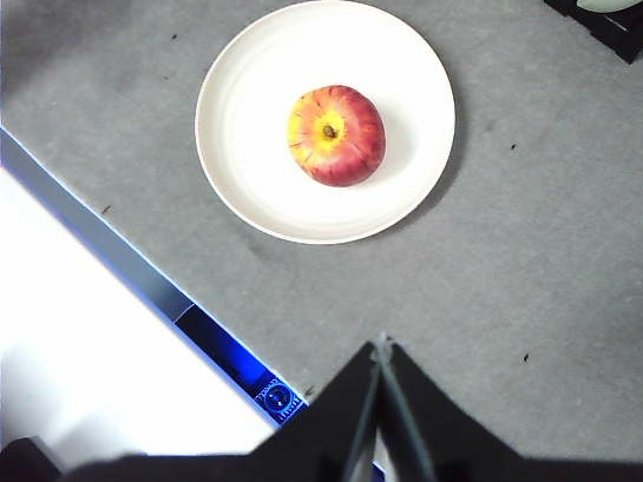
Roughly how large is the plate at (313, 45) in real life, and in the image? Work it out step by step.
Real span ≈ 20.1 cm
Opposite edges: (195, 121), (454, 121)
Span in pixels = 454 - 195 = 259 px
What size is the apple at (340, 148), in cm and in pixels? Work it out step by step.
Real span ≈ 7.0 cm
Opposite edges: (320, 89), (352, 184)
Span in pixels = √((352 - 320)² + (184 - 89)²) = 100 px
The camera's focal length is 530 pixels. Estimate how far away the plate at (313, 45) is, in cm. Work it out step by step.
Distance from the camera = focal length × real span / span in pixels = 530 × 20.1 / 259 = 41.1 cm
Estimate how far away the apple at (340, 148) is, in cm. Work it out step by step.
Distance from the camera = focal length × real span / span in pixels = 530 × 7.0 / 100 = 37.1 cm
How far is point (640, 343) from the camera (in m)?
0.39
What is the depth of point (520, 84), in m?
0.43
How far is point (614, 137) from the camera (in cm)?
42.0
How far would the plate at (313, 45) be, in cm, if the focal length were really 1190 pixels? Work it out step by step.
Distance from the camera = focal length × real span / span in pixels = 1190 × 20.1 / 259 = 92.4 cm
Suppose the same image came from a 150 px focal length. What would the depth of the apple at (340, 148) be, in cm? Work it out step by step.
Distance from the camera = focal length × real span / span in pixels = 150 × 7.0 / 100 = 10.5 cm
